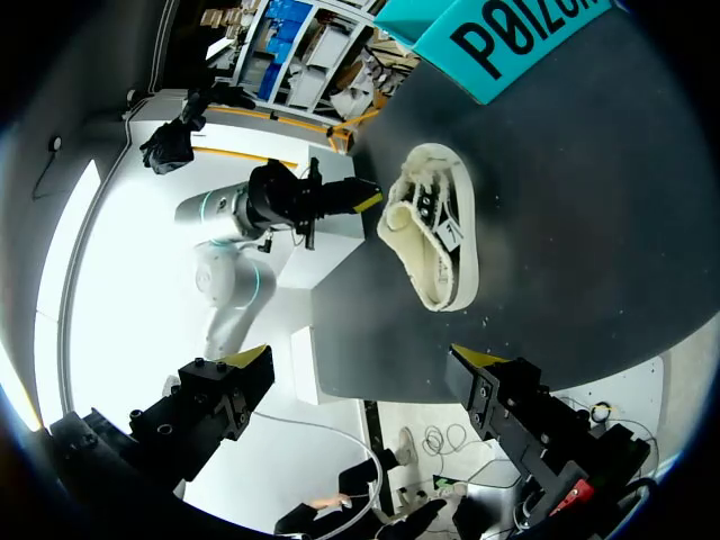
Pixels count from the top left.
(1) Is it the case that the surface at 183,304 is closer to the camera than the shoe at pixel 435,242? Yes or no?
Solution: no
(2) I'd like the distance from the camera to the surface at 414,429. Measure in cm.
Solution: 125.4 cm from the camera.
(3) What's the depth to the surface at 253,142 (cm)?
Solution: 183.1 cm from the camera.
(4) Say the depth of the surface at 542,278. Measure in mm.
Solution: 208 mm, roughly.
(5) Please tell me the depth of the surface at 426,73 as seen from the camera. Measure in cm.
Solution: It's 38.3 cm away.
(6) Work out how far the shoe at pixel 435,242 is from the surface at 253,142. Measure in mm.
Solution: Roughly 2220 mm.
